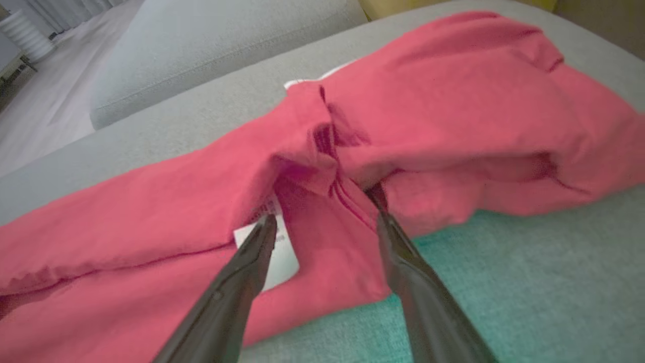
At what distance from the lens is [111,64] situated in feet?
1.506

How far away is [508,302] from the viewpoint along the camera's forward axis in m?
0.107

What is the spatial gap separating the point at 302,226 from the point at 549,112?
119 mm

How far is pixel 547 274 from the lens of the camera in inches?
4.29

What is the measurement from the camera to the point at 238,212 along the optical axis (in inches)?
4.78

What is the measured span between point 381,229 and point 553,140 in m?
0.074

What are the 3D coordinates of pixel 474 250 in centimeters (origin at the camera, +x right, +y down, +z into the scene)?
(7.4, 2.4, 12.0)

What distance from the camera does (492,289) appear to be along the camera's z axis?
111 mm

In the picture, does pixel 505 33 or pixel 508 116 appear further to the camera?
pixel 505 33

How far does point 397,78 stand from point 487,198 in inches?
2.96

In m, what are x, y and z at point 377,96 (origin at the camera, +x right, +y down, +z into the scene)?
(0.027, -0.053, 0.125)

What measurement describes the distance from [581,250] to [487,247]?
0.042 m

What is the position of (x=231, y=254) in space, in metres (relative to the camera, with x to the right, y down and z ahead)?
(-0.048, 0.028, 0.130)

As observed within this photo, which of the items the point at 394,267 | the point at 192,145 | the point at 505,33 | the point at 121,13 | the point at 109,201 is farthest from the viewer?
the point at 121,13

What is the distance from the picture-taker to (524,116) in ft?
0.328

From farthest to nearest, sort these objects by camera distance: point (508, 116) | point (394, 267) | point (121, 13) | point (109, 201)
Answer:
point (121, 13) → point (109, 201) → point (508, 116) → point (394, 267)

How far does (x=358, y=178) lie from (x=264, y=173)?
0.042 metres

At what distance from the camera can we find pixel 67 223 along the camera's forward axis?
169 mm

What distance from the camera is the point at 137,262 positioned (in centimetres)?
14.1

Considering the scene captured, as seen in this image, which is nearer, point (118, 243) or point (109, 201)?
point (118, 243)

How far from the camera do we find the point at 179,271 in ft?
0.429

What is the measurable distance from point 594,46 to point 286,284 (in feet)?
1.025

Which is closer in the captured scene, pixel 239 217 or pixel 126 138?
pixel 239 217
